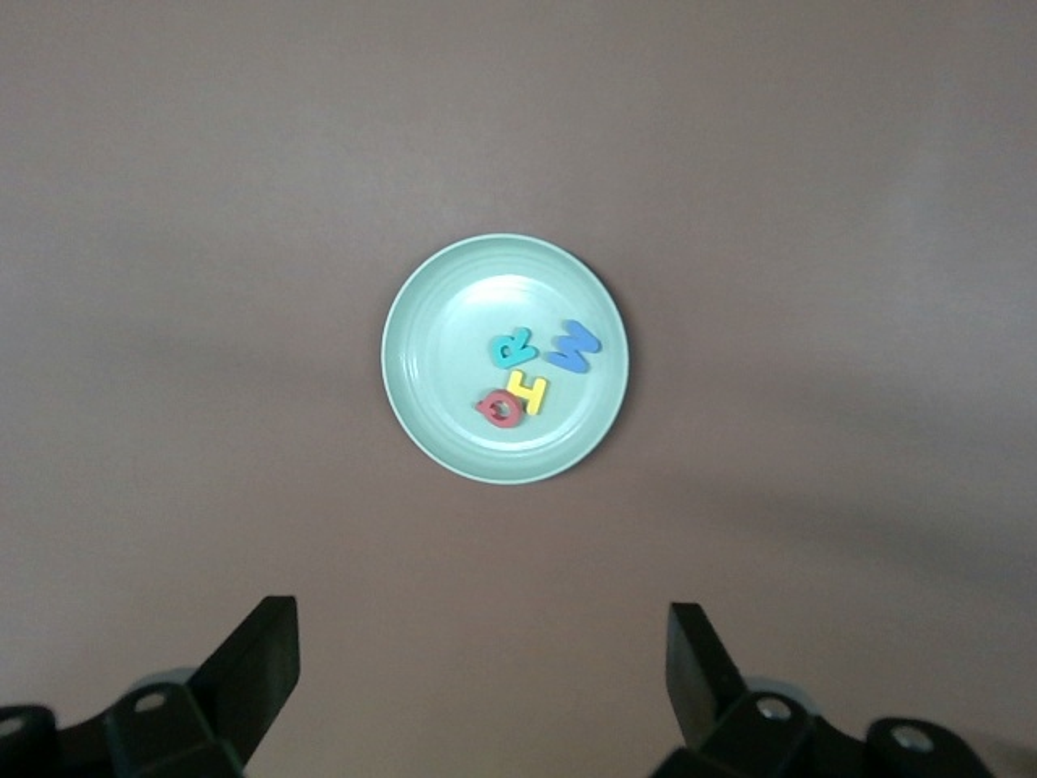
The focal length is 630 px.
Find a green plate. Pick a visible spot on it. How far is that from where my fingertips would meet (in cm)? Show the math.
Where the fingertips would meet: at (484, 633), depth ≈ 16.4 cm
Green plate: at (488, 287), depth ≈ 51.1 cm
Forward = object depth - fingertip depth = 51.1 - 16.4 = 34.7 cm
Right of the fingertips ≈ -1.8 cm
Down from the fingertips ≈ -15.0 cm
Distance = √(forward² + right² + down²) = √(34.7² + (-1.8)² + (-15.0)²) = 37.8 cm
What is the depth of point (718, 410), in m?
0.502
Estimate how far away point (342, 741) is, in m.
0.608
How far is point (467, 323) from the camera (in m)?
0.519
